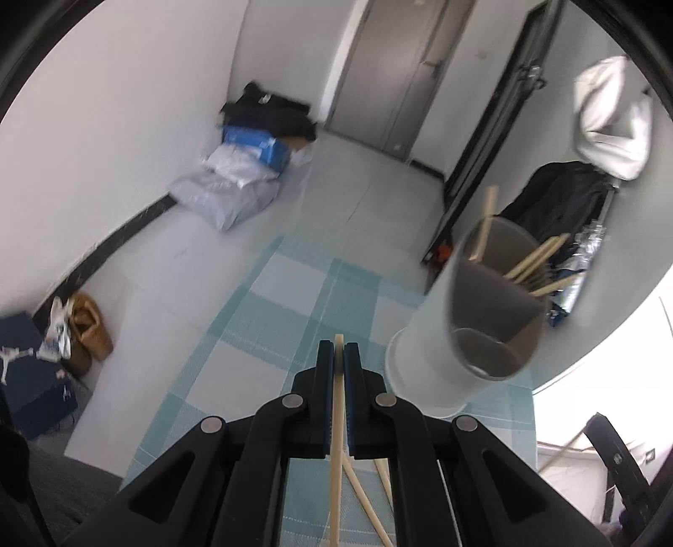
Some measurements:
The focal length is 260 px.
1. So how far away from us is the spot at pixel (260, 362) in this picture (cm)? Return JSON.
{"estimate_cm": 22.9}
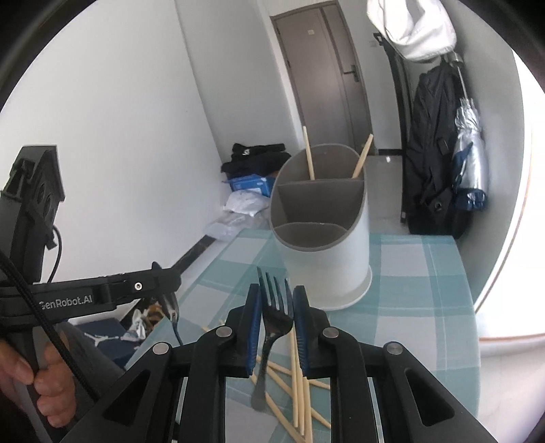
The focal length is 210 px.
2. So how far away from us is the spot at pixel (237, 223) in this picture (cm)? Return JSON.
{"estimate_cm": 117.0}
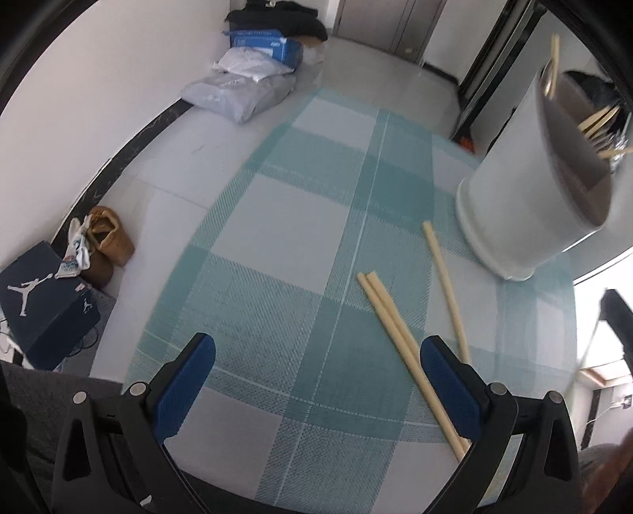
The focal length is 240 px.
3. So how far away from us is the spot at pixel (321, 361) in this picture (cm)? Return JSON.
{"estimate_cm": 12.8}
